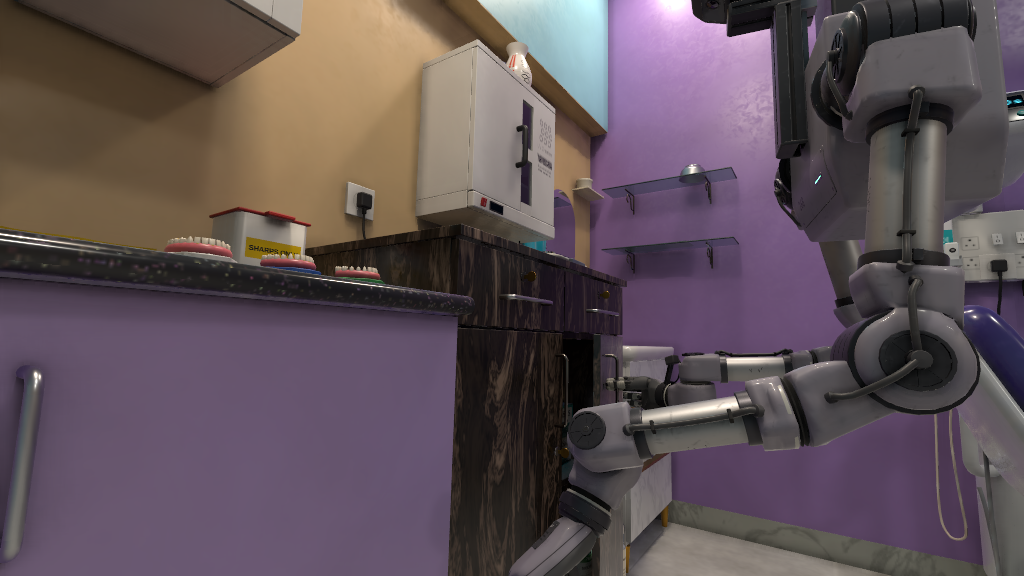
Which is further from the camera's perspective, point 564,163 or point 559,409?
point 564,163

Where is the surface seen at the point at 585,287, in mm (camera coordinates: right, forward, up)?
(197, 1210, 1)

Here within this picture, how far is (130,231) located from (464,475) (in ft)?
2.354

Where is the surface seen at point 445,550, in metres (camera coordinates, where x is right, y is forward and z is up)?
(-0.101, 0.684, -0.397)

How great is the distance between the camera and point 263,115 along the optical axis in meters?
0.987

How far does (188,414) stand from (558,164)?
1.930 metres

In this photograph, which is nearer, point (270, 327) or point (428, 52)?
point (270, 327)

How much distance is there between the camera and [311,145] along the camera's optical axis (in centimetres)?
108.0

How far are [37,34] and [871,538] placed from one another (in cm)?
259.5

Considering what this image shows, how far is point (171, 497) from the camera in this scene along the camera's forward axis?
401 mm

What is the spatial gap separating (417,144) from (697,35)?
5.405ft

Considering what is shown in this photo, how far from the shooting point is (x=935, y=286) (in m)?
0.409

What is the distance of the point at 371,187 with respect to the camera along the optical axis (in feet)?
4.009

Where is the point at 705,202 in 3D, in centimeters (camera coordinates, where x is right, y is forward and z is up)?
(89.4, 209.0, 39.5)

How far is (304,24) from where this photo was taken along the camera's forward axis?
3.537ft

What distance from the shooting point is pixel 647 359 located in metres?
1.786

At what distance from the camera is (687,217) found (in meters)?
2.128

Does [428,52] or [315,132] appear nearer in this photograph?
[315,132]

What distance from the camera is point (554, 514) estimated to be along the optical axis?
102.1cm

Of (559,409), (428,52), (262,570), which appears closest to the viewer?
(262,570)

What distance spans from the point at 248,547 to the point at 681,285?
1983 millimetres

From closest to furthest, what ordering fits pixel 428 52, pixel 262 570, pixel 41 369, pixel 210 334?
pixel 41 369 → pixel 210 334 → pixel 262 570 → pixel 428 52

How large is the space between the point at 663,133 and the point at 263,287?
2.187 metres
